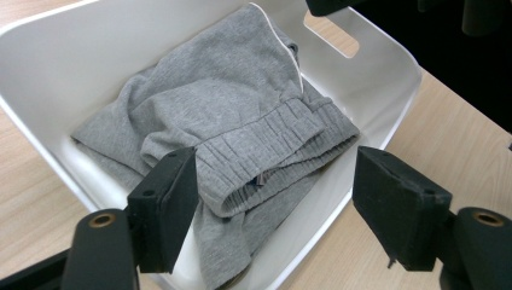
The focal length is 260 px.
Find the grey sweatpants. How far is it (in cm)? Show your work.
Pixel: (242, 121)
Edge pixels: (158, 62), (292, 212)
Apparent size = √((292 - 158)² + (212 - 62)²) = 201 px
True size ≈ 17.3 cm
Depth = focal length × true size / apparent size = 260 × 17.3 / 201 = 22.4 cm
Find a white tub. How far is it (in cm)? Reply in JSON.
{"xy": [373, 67], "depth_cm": 27.0}
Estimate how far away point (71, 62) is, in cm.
18.5
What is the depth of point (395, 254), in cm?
7.6
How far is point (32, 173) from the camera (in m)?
0.194
